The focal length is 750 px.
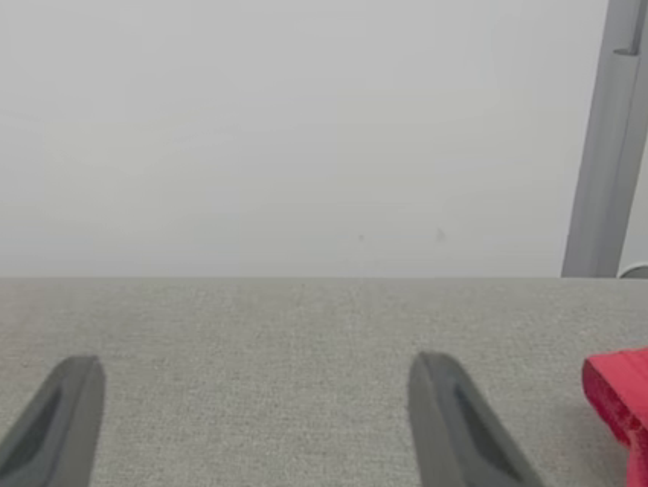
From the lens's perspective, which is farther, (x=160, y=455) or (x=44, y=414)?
(x=160, y=455)

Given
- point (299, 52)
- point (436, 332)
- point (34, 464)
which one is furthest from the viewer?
point (299, 52)

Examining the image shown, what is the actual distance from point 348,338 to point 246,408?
8.1 centimetres

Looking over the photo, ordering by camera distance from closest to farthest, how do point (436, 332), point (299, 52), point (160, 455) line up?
1. point (160, 455)
2. point (436, 332)
3. point (299, 52)

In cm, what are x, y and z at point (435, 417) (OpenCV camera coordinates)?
(1.4, 2.3, 10.0)

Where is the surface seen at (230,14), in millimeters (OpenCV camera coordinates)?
(-69, -172, 560)

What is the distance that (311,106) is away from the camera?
1.955 ft

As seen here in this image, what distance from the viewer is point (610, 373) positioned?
27.7cm

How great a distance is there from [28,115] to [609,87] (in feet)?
1.58

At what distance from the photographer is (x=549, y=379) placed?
1.211 feet

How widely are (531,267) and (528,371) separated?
1.013 feet

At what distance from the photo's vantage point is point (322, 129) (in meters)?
0.60

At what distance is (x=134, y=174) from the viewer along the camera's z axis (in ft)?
2.01

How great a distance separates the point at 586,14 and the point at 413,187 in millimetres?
180

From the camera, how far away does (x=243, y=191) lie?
0.62 meters

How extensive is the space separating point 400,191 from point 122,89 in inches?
9.49

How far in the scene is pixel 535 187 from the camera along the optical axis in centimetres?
63.6

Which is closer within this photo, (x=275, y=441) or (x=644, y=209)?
(x=275, y=441)

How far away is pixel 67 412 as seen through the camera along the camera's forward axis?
0.291 feet

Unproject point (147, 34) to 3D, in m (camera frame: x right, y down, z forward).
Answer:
(-0.134, -0.159, 0.562)

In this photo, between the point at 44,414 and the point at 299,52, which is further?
the point at 299,52

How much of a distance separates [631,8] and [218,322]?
444 mm

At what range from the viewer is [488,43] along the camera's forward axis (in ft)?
1.91
